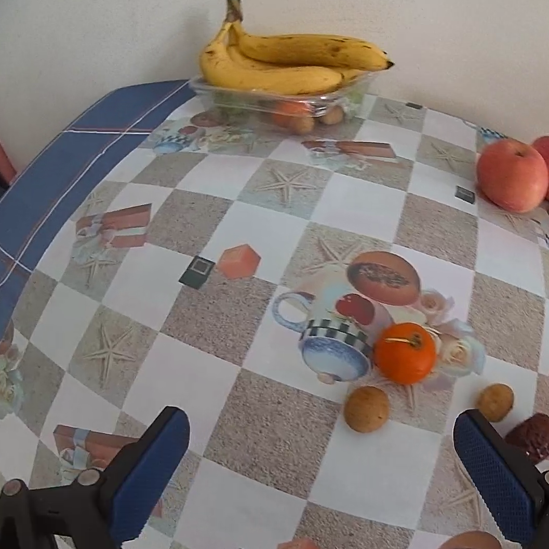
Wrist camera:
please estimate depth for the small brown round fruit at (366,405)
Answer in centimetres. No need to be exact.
The depth is 16 centimeters.

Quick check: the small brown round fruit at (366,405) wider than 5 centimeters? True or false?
False

